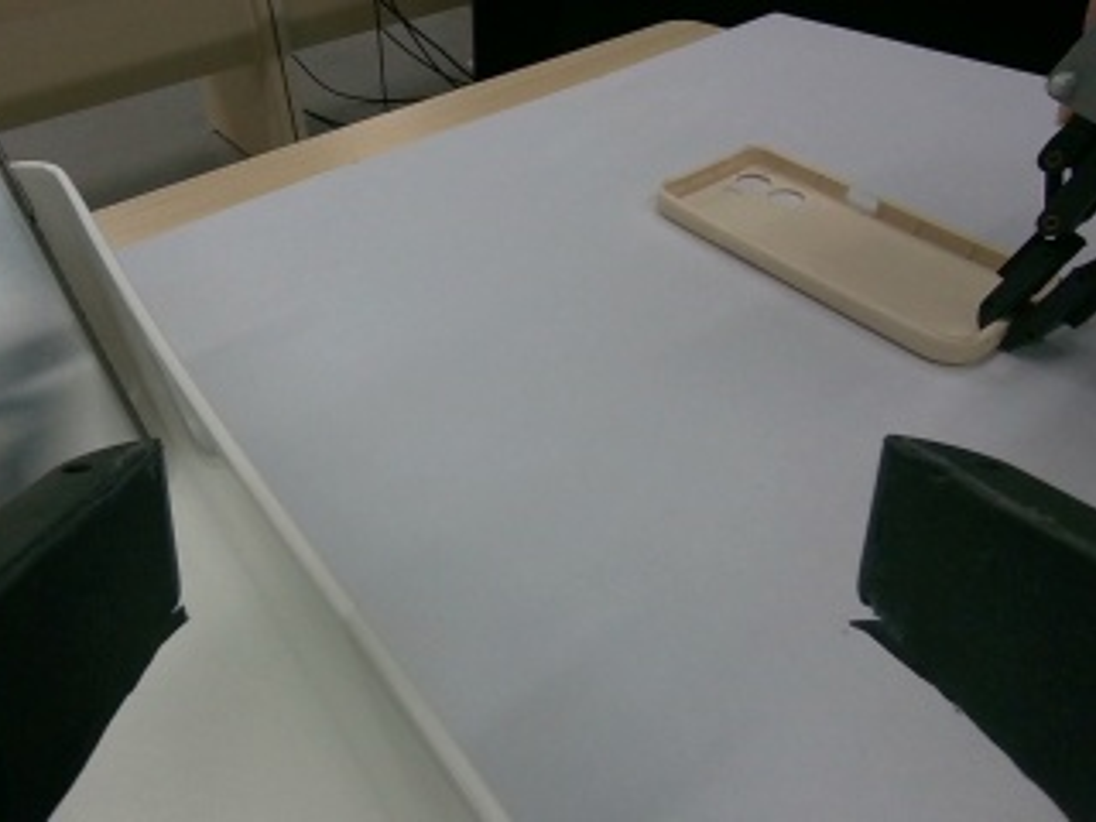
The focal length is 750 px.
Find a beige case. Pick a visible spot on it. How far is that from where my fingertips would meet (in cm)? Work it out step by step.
Where the fingertips would meet: pixel (521, 460), depth ≈ 11.4 cm
Beige case: pixel (864, 255), depth ≈ 34.8 cm
Forward = object depth - fingertip depth = 34.8 - 11.4 = 23.4 cm
Right of the fingertips ≈ 18.2 cm
Down from the fingertips ≈ -8.1 cm
Total distance = √(forward² + right² + down²) = √(23.4² + 18.2² + (-8.1)²) = 30.7 cm
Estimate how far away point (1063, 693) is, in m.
0.069
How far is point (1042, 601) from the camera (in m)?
0.070
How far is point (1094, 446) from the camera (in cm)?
25.8
